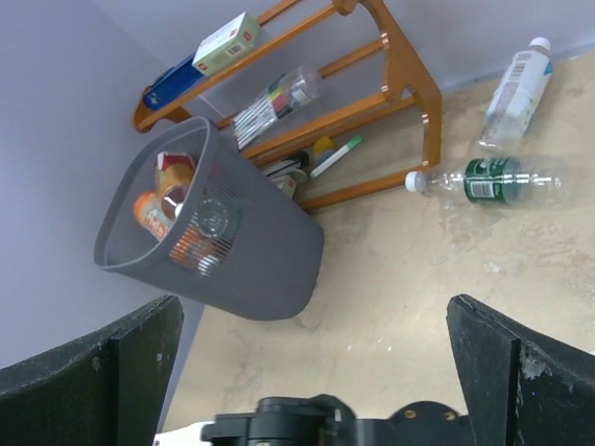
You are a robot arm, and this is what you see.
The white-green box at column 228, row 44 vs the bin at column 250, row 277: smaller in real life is the white-green box.
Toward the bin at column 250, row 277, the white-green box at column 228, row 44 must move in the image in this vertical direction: down.
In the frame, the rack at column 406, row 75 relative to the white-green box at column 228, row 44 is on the right.
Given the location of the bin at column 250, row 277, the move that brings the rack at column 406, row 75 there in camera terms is 24.0cm left, 30.8cm down and 0.8cm forward.
